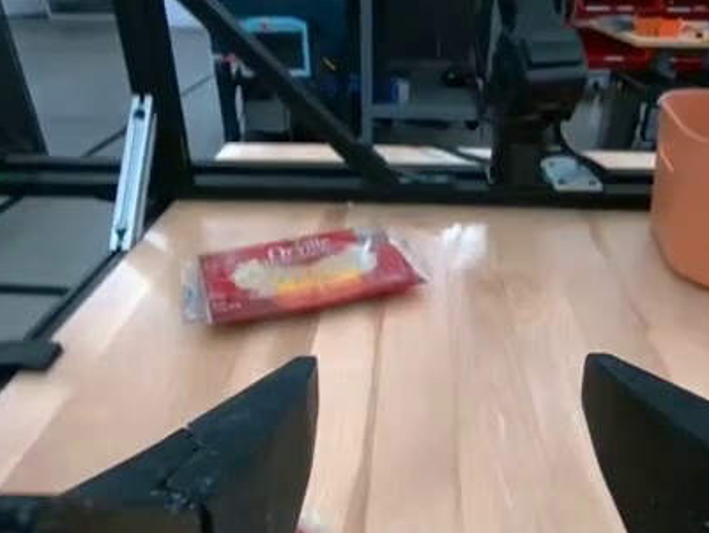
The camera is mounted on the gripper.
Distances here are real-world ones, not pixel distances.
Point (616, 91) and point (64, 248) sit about 2.68 metres from each other.
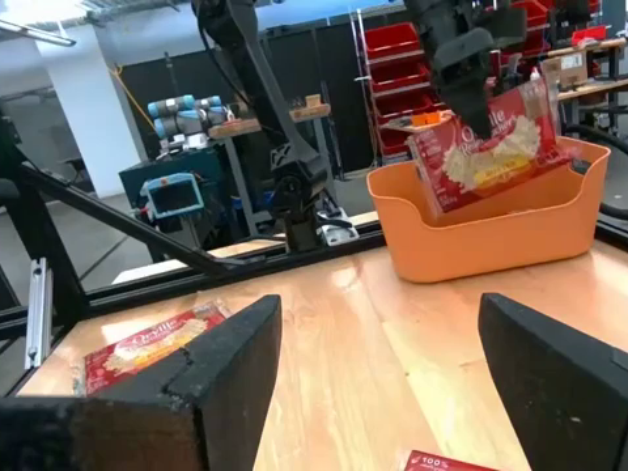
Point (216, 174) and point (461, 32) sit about 2.24 metres from each other.
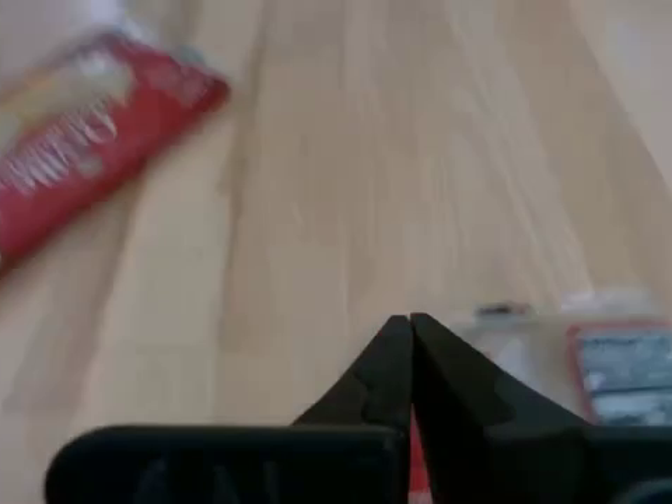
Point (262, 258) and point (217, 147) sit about 0.07 metres from each other.
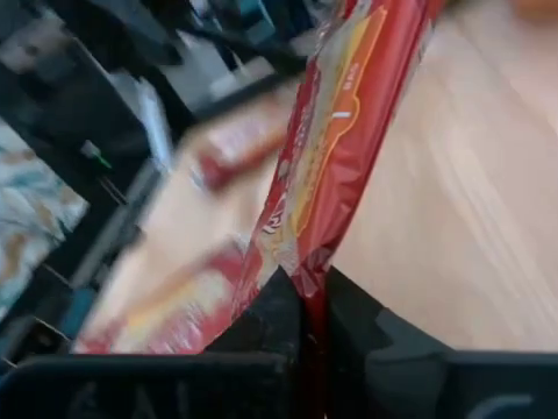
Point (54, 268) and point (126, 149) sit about 1.88 metres from each other.
